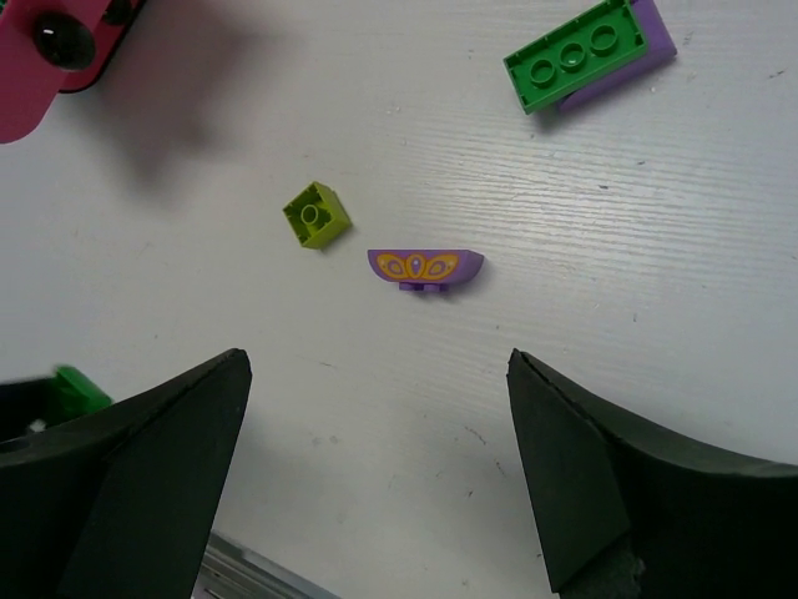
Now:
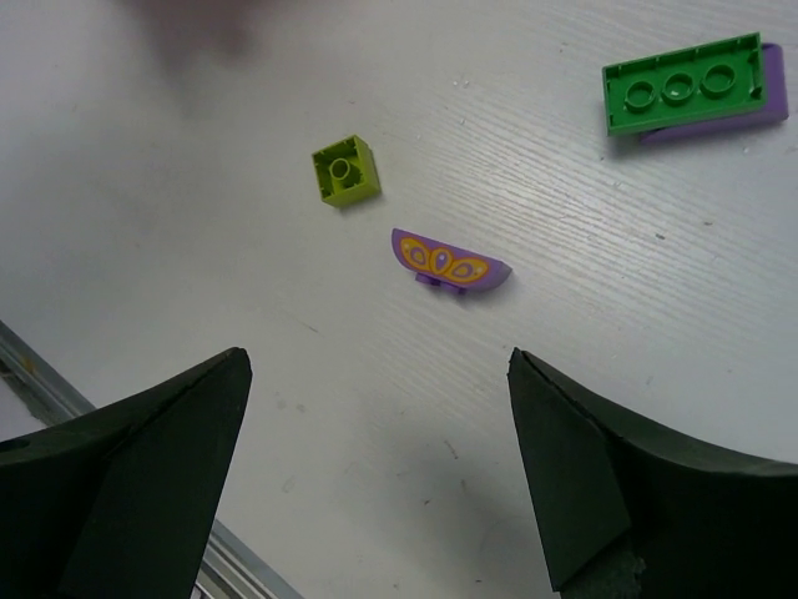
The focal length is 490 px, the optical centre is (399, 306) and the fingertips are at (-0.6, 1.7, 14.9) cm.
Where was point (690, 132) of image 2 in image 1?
[599, 90]
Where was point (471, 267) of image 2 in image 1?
[444, 263]
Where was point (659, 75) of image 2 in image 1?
[552, 51]
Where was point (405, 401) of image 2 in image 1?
[424, 404]
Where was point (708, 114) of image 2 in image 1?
[605, 69]
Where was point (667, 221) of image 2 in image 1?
[605, 171]
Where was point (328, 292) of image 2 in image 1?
[330, 326]
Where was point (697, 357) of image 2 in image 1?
[671, 283]
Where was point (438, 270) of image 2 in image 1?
[415, 274]
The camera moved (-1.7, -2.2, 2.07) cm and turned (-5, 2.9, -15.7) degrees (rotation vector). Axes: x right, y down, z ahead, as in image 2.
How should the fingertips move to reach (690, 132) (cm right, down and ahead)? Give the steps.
Same point in image 1: (599, 90)
Lens distortion: small
Corrected for the turn = (599, 90) rotated by (5, -2.9, 15.7) degrees = (635, 104)
Shift in x = 635 - 690 = -55 px
Pixels from centre = 635 - 399 = 236 px
Depth = (focal length · move right - pixels from centre · move ahead) / shift = (490 · (-1.7) - 236 · 2.07) / (-55) = (-833 - 488.52) / (-55) = -1321.52 / (-55) = 24.0 cm
Right of the camera ≈ 14.4 cm
Down from the camera ≈ -8.6 cm
From the fingertips = (right, down, depth) - fingertips = (14.4, -8.6, 24.0) - (-0.6, 1.7, 14.9) = (15.0, -10.3, 9.1) cm
Would the fingertips close on that exact spot? no
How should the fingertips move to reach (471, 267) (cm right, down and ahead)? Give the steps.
Same point in image 1: (444, 263)
Lens distortion: small
Corrected for the turn = (444, 263) rotated by (5, -2.9, 15.7) degrees = (436, 231)
Shift in y = 231 - 267 = -36 px
Pixels from centre = 231 - 306 = -75 px
Depth = (focal length · move down - pixels from centre · move ahead) / shift = (490 · (-2.2) - (-75) · 2.07) / (-36) = (-1078 - (-155.25)) / (-36) = -922.75 / (-36) = 25.6 cm
Right of the camera = (x - centre x) · depth / focal length = (471 - 399) · 25.6 / 490 = 3.8 cm
Down from the camera = (y - centre y) · depth / focal length = (267 - 306) · 25.6 / 490 = -2.0 cm
From the fingertips = (right, down, depth) - fingertips = (3.8, -2.0, 25.6) - (-0.6, 1.7, 14.9) = (4.4, -3.7, 10.7) cm
Would the fingertips close on that exact spot? no
